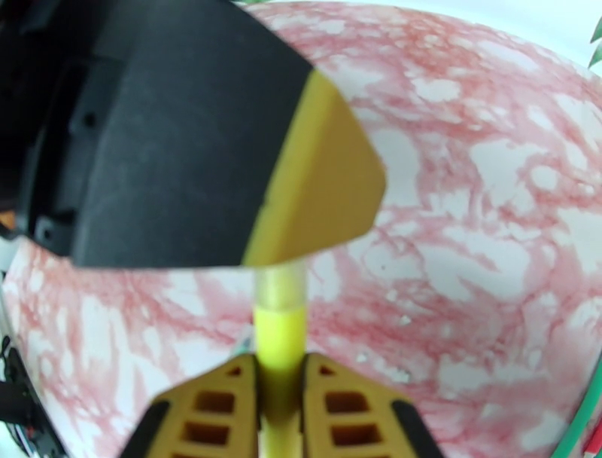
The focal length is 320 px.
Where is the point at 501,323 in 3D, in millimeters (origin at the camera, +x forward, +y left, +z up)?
(157, -143, -70)

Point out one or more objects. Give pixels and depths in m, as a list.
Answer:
- yellow pen [280, 339]: 0.081 m

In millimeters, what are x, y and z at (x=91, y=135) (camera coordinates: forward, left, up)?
(49, 36, 15)

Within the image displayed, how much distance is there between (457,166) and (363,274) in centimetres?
11.5

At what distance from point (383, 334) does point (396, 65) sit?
0.264m

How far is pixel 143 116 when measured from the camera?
4.3cm

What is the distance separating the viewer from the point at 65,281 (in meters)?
0.306

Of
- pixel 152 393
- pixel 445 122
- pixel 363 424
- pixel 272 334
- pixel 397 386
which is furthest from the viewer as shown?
pixel 445 122

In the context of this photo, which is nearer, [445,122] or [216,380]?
[216,380]

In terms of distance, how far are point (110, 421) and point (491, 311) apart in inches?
12.85

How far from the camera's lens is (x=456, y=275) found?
0.184m

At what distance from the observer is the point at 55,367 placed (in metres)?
0.255

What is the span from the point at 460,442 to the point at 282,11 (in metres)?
0.569

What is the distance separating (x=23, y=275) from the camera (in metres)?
0.355

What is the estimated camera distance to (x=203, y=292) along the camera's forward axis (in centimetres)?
23.9

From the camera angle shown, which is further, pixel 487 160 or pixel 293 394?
pixel 487 160

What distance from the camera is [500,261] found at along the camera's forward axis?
175 millimetres

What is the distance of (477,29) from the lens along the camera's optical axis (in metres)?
0.283
